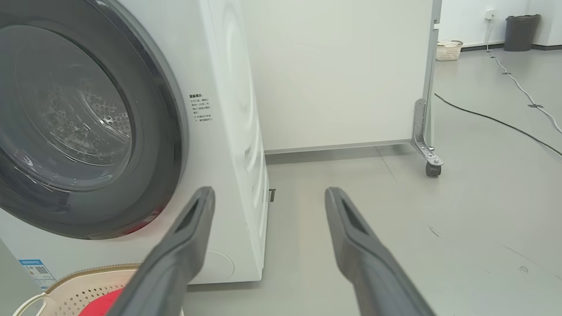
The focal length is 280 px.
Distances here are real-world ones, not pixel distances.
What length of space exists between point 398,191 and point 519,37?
7.460 feet

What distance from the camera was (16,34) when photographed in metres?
0.398

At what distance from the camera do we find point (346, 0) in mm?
865

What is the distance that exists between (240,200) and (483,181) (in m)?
0.807

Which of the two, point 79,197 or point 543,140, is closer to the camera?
point 79,197

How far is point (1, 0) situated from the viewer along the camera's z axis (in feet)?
1.133

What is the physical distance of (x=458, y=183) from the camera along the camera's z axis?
3.058 feet

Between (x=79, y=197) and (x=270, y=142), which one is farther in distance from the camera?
(x=270, y=142)

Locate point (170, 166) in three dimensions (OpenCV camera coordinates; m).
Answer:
(-0.174, 0.014, 0.434)

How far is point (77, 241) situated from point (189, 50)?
47.9cm

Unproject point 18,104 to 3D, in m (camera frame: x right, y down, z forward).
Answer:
(-0.473, -0.097, 0.469)

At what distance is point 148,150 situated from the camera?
17.14 inches

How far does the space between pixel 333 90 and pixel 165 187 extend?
28.37 inches

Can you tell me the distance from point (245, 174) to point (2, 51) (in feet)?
1.473

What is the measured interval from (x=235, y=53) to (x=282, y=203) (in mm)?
515

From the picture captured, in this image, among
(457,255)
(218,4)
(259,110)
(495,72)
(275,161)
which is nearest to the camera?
(218,4)

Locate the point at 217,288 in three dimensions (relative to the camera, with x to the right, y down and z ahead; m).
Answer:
(-0.149, 0.302, 0.642)

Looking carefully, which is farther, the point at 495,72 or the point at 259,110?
the point at 495,72

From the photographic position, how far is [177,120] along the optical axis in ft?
1.326

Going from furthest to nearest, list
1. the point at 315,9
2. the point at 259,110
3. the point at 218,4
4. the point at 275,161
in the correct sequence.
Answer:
the point at 275,161, the point at 259,110, the point at 315,9, the point at 218,4

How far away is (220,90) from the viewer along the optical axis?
0.428m

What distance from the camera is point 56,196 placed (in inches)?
19.70

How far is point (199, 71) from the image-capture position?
0.406 meters
